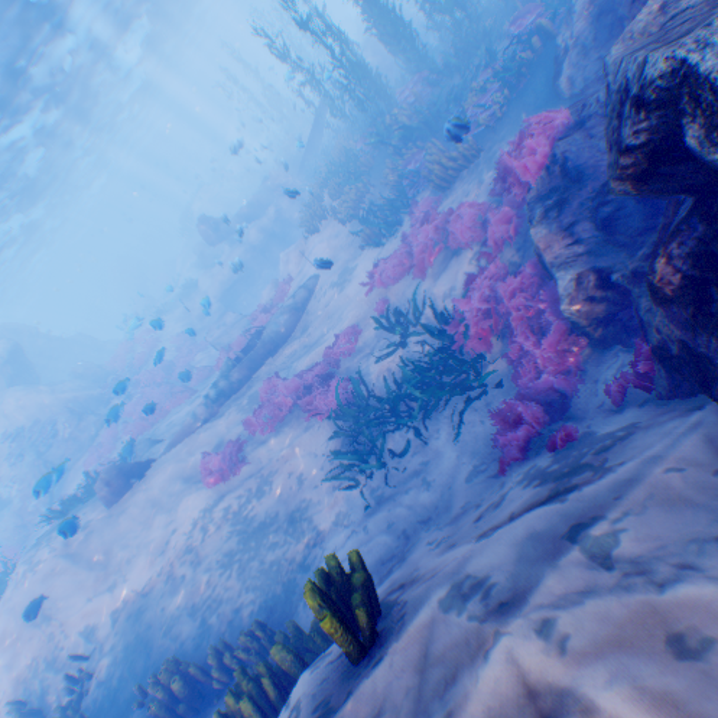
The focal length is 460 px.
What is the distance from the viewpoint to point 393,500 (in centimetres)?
843

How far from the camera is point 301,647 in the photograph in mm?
6348

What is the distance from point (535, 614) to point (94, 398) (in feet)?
90.0

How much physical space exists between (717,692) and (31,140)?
32360 mm

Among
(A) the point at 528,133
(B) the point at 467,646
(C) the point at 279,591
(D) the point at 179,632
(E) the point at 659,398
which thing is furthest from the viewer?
(D) the point at 179,632

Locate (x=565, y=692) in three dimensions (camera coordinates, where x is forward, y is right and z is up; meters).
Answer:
(2.29, 0.99, -1.62)

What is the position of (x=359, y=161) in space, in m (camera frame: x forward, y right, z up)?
(18.66, -0.06, 7.87)

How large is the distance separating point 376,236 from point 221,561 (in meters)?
10.9

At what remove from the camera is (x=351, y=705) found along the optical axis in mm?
2887

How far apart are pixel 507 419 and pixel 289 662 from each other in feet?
14.1

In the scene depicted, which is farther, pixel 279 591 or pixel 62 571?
pixel 62 571

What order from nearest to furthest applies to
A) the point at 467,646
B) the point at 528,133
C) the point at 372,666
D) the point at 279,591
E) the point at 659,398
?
the point at 467,646 < the point at 372,666 < the point at 659,398 < the point at 528,133 < the point at 279,591

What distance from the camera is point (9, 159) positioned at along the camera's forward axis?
2306 centimetres

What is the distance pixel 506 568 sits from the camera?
324 cm

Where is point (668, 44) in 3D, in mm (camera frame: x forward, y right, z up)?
(3515, 2187, 2240)

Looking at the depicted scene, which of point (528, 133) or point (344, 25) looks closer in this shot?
point (528, 133)

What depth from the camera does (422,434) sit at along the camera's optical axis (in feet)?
29.1

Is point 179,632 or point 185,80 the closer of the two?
point 179,632

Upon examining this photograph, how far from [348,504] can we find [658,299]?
20.9ft

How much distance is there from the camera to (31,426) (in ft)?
79.1

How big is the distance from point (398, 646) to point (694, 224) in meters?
3.94

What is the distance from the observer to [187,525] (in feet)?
37.0

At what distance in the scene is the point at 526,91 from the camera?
11515mm
